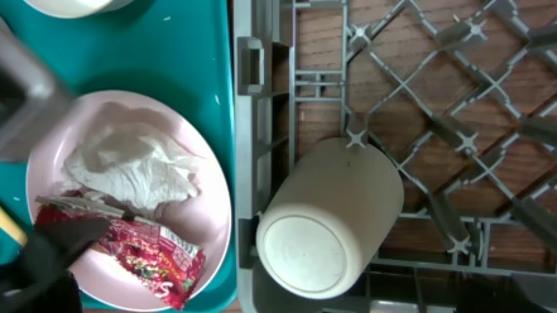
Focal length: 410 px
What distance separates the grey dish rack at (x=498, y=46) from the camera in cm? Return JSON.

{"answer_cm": 26.6}

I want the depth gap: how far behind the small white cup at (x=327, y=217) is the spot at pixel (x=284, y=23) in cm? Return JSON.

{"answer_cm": 6.0}

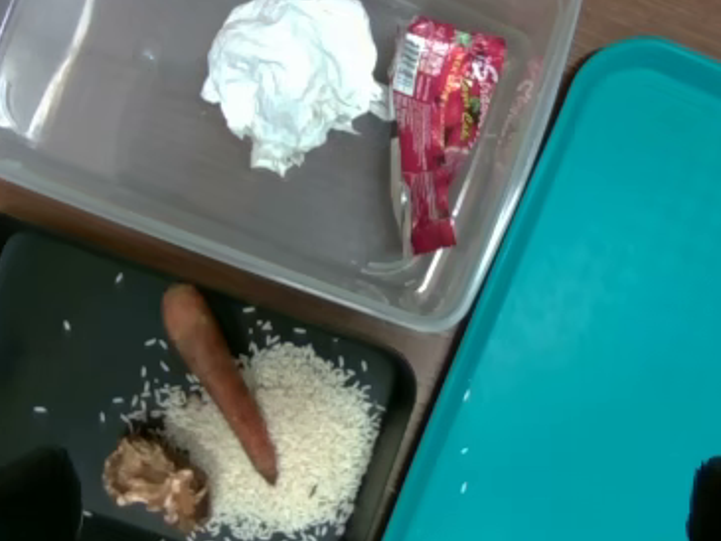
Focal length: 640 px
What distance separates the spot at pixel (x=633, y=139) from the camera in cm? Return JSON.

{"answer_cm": 38.8}

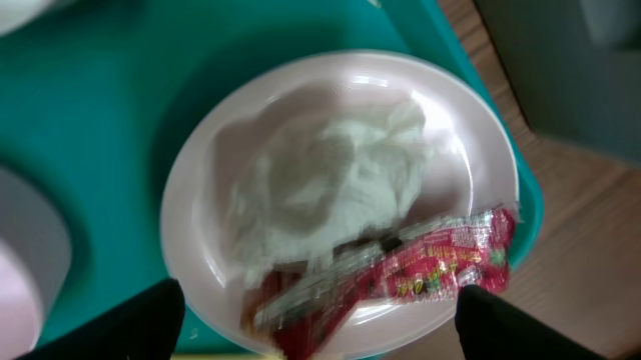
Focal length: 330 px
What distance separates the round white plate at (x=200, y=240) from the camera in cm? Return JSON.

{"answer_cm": 17.0}

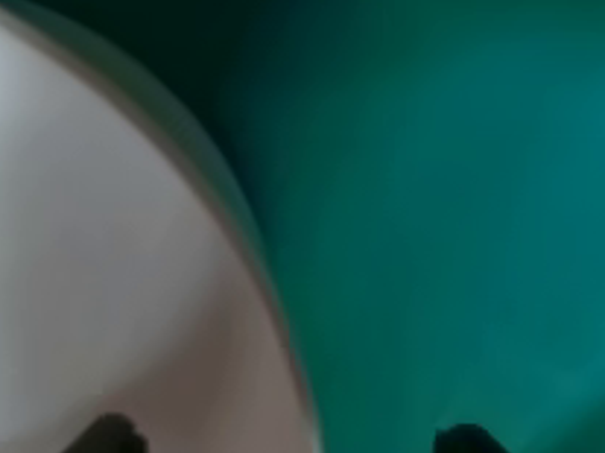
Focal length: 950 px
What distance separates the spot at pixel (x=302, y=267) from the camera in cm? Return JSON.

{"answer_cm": 14.7}

